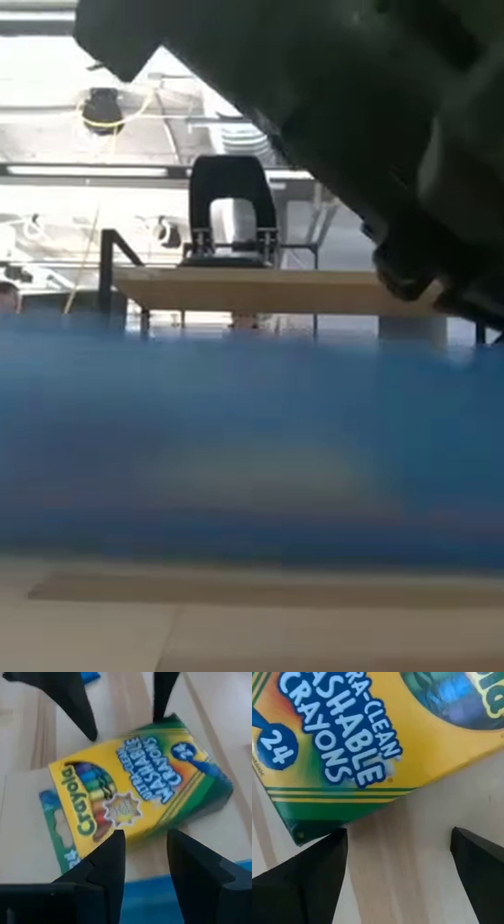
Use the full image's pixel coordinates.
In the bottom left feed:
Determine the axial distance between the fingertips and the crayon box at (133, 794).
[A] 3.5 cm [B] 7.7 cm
[A] 3.5 cm
